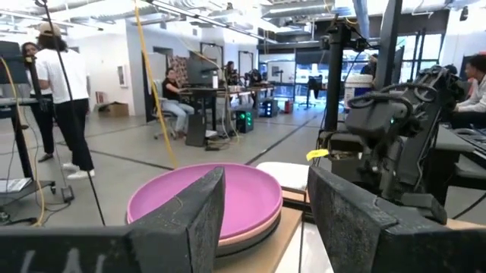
**to point at the purple plate @ (250, 197) how must the gripper move in left right and up down
(Unit: cm) Round it. Write numbers in words.**
zero centimetres left; fourteen centimetres down

**Find the distance between the purple plate @ (250, 197) and the camera. (Unit: cm) Round it. Write numbers in words.**
thirty-four centimetres

